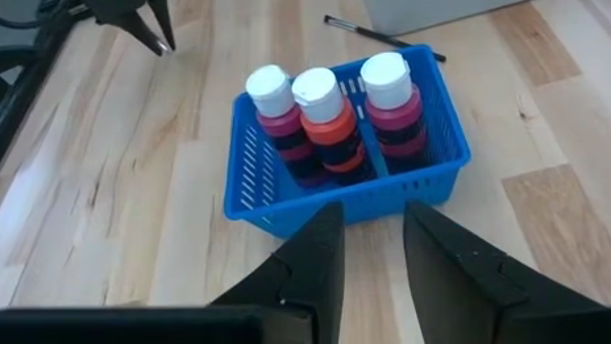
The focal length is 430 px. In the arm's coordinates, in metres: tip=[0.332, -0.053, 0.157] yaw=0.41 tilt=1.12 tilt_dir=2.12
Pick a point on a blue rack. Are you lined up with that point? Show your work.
Blue rack: at (350, 190)
Going straight down, the gripper lands: below the picture
Offset right in the picture: about -0.034 m
Offset up in the picture: about 0.091 m
Picture right, in the arm's axes = (cos(yaw), sin(yaw)) = (cos(0.41), sin(0.41)) = (0.917, 0.399)
Picture up, in the arm's axes = (-sin(yaw), cos(yaw)) = (-0.399, 0.917)
Move = offset right * picture right + offset up * picture up = -0.034 * (0.917, 0.399) + 0.091 * (-0.399, 0.917) = (-0.067, 0.070) m
Goal = tip + move = (0.332, -0.053) + (-0.067, 0.070) = (0.265, 0.017) m
Distance to move = sqrt((-0.067)^2 + 0.070^2) = 0.097 m
Lined up (within 0.02 m)? 0.097 >= 0.02, so no
